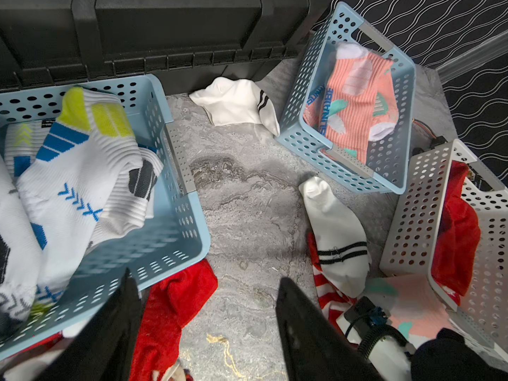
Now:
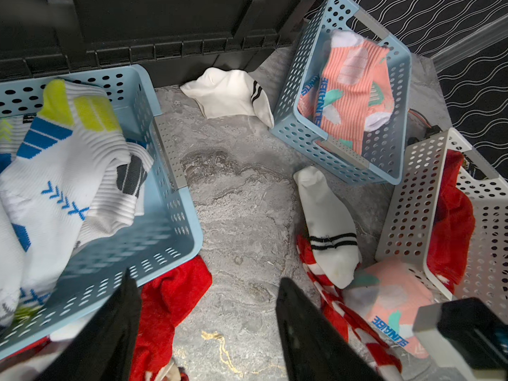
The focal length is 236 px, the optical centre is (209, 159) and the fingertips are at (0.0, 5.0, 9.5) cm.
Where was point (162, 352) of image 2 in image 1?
[169, 352]
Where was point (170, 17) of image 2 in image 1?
[183, 30]
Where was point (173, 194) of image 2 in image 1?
[181, 199]
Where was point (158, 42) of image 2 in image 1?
[171, 53]
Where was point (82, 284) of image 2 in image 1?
[93, 283]
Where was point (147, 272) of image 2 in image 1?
[156, 273]
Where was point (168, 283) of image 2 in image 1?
[175, 285]
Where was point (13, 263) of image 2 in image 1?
[31, 260]
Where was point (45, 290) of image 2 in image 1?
[58, 287]
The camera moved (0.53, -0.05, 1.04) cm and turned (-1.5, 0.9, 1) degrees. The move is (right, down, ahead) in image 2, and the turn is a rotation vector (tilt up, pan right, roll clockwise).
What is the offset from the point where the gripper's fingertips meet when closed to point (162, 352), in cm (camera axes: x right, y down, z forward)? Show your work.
In image 1: (169, 352)
Lens distortion: small
Without the rotation = (169, 352) rotated by (1.5, -0.9, -1) degrees = (169, 343)
Parallax in y = 343 - 352 = -9 px, too small to triangulate
Estimated depth ≈ 23.4 cm
Right of the camera ≈ -4.7 cm
Down from the camera ≈ 17.9 cm
From the fingertips = (right, down, depth) - fingertips = (-4.7, 17.9, 23.4) - (0.0, 5.0, 9.5) = (-4.7, 12.9, 13.9) cm
Is that point where the fingertips would close? no
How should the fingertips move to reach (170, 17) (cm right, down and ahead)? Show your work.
In image 1: (183, 30)
Lens distortion: small
Without the rotation = (183, 30) rotated by (1.5, -0.9, -1) degrees = (176, 22)
Parallax in x = 176 - 170 = 6 px, too small to triangulate
Estimated depth ≈ 23.1 cm
Right of the camera ≈ -3.8 cm
Down from the camera ≈ -13.0 cm
From the fingertips = (right, down, depth) - fingertips = (-3.8, -13.0, 23.1) - (0.0, 5.0, 9.5) = (-3.8, -18.0, 13.6) cm
Is that point where the fingertips would close? no
